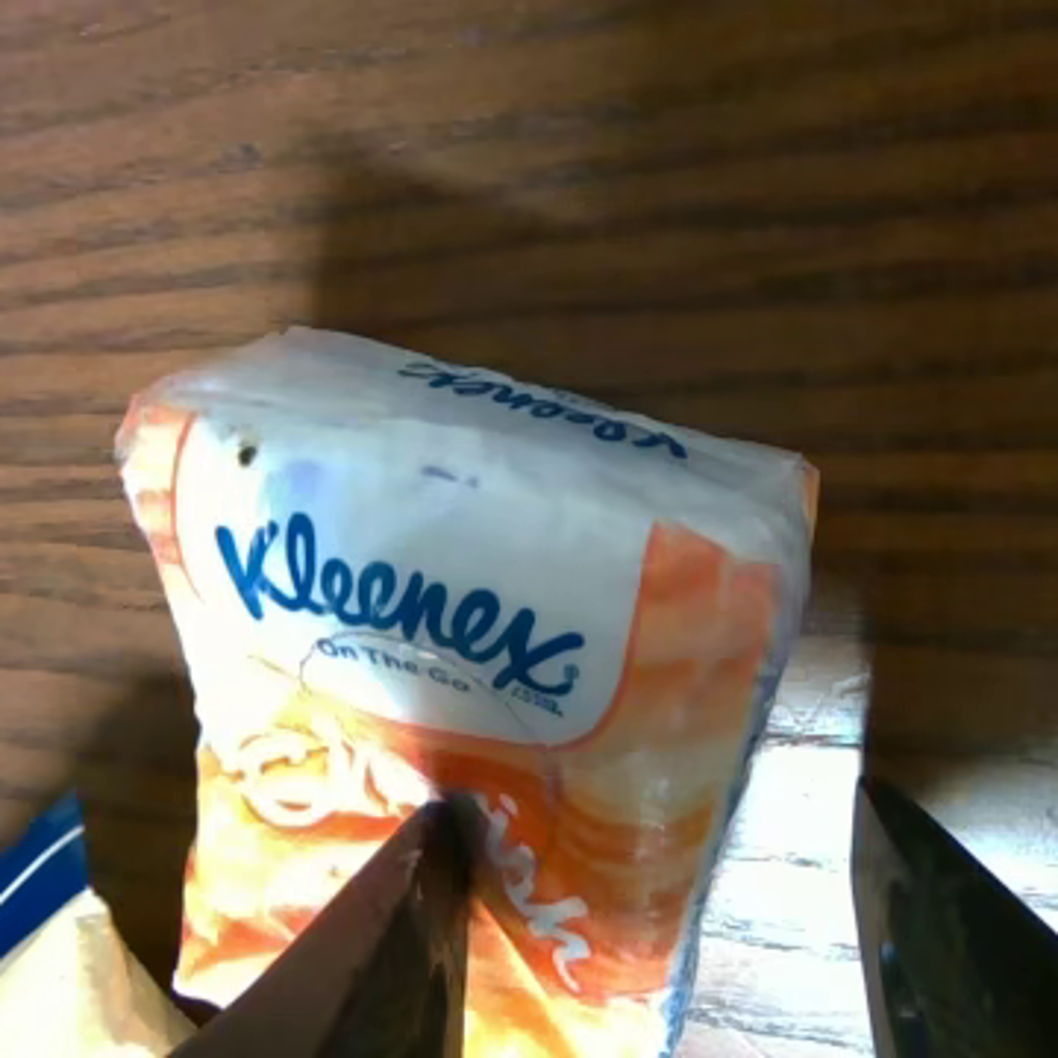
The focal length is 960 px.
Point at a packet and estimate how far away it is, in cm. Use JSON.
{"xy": [486, 568], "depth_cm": 7.3}
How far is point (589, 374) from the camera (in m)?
0.09
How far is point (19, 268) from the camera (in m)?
0.11
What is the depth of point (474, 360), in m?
0.09
